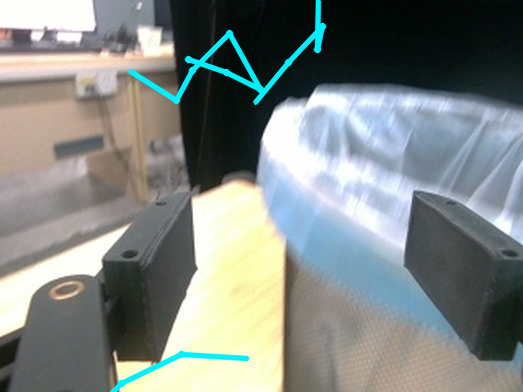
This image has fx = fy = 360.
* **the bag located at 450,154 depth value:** 32.1 cm
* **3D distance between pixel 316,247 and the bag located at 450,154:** 22.8 cm
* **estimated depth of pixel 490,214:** 30.1 cm
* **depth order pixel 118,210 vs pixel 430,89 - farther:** pixel 118,210
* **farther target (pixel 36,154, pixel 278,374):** pixel 36,154
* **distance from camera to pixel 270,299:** 47.6 cm
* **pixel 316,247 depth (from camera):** 15.9 cm
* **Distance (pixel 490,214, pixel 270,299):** 28.3 cm
